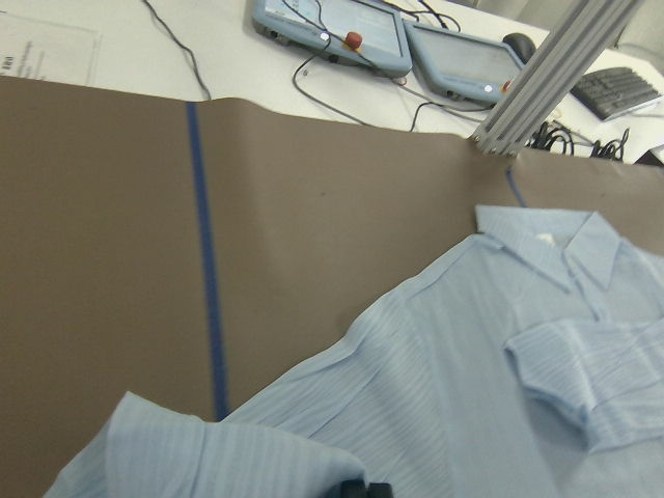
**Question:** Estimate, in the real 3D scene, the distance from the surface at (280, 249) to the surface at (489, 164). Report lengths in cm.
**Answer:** 39.2 cm

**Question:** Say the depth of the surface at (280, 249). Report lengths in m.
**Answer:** 0.446 m

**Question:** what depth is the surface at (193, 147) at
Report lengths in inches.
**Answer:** 18.7 in

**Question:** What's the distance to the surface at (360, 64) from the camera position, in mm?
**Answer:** 832 mm

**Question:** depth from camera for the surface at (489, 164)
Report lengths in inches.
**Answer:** 27.5 in

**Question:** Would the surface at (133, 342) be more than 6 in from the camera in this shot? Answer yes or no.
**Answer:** Yes

